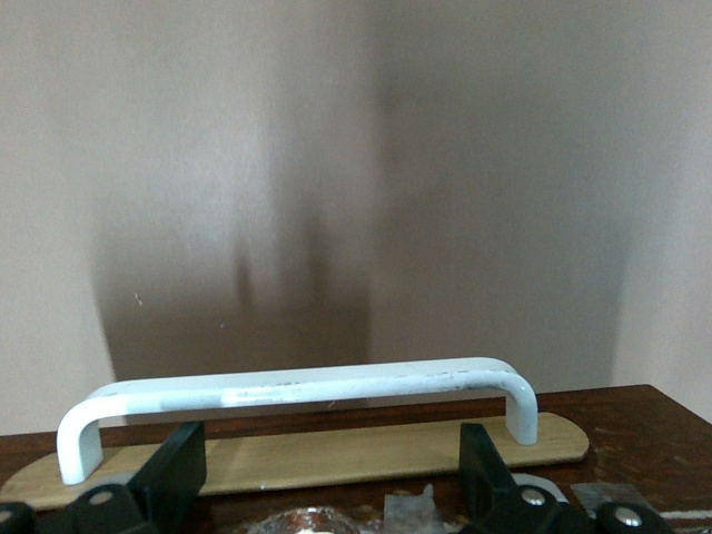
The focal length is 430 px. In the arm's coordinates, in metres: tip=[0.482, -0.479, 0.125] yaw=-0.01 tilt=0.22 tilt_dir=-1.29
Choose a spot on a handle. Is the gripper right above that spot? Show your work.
Handle: at (300, 384)
Where the gripper would land: (331, 306)
Offset right in the picture ≈ -0.010 m
Offset up in the picture ≈ 0.025 m (as if seen from straight overhead; perspective puts the point's pixel below the landing spot)
Picture right, in the arm's axes = (cos(yaw), sin(yaw)) = (cos(-0.01), sin(-0.01)) = (1.000, -0.010)
Picture up, in the arm's axes = (-sin(yaw), cos(yaw)) = (0.010, 1.000)
Move = offset right · picture right + offset up · picture up = -0.010 · (1.000, -0.010) + 0.025 · (0.010, 1.000) = (-0.010, 0.025) m
Target = tip + move = (0.482, -0.479) + (-0.010, 0.025) = (0.472, -0.454) m
Distance to move = √((-0.010)² + 0.025²) = 0.027 m
Lined up (within 0.02 m)? 0.027 ≥ 0.02, so no
